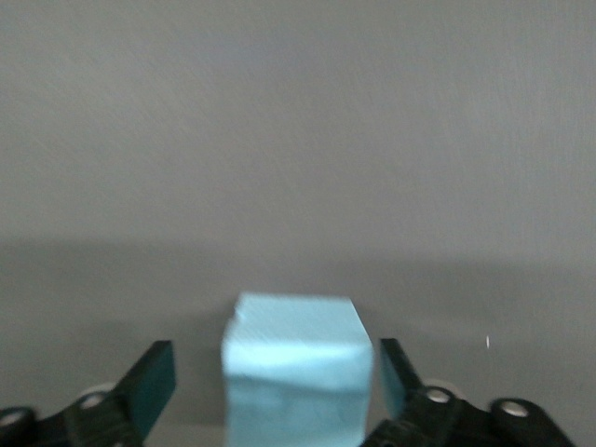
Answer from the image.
(1) Let me know whether pixel column 484, row 186 is farther from the camera than 36 centimetres.
Solution: No
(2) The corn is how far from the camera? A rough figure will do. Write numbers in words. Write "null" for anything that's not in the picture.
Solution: null
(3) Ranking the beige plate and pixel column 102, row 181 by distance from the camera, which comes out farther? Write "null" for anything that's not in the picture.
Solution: null
(4) What's the depth to pixel column 537, row 30? A rough figure will do. Write numbers in words.
Solution: Seventeen centimetres
